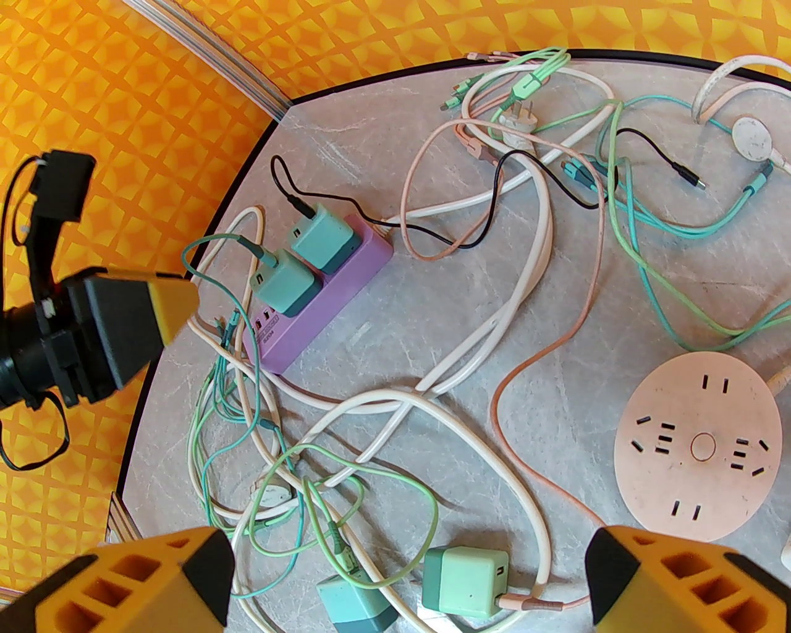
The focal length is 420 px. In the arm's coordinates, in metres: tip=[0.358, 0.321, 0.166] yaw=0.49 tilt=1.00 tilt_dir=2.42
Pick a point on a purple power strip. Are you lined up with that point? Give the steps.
Purple power strip: pixel (325, 294)
Going straight down, the gripper lands at: (536, 523)
Error right in the picture: about -0.149 m
Error up in the picture: about 0.184 m
Picture right, in the arm's axes = (cos(yaw), sin(yaw)) = (cos(0.49), sin(0.49)) = (0.882, 0.471)
Picture up, in the arm's axes = (-sin(yaw), cos(yaw)) = (-0.471, 0.882)
Move = error right * picture right + error up * picture up = -0.149 * (0.882, 0.471) + 0.184 * (-0.471, 0.882) = (-0.218, 0.092) m
Goal = tip + move = (0.358, 0.321) + (-0.218, 0.092) = (0.140, 0.413) m
Length of the move = sqrt((-0.218)^2 + 0.092^2) = 0.237 m
Lined up (within 0.02 m)? 0.237 >= 0.02, so no
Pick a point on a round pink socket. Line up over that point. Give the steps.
Round pink socket: pixel (694, 457)
Going straight down, the gripper lands at: (536, 523)
Error right in the picture: about 0.093 m
Error up in the picture: about 0.019 m
Picture right, in the arm's axes = (cos(yaw), sin(yaw)) = (cos(0.49), sin(0.49)) = (0.882, 0.471)
Picture up, in the arm's axes = (-sin(yaw), cos(yaw)) = (-0.471, 0.882)
Move = error right * picture right + error up * picture up = 0.093 * (0.882, 0.471) + 0.019 * (-0.471, 0.882) = (0.073, 0.061) m
Goal = tip + move = (0.358, 0.321) + (0.073, 0.061) = (0.431, 0.382) m
Length of the move = sqrt(0.073^2 + 0.061^2) = 0.095 m
Already lined up (within 0.02 m)? 0.095 >= 0.02, so no
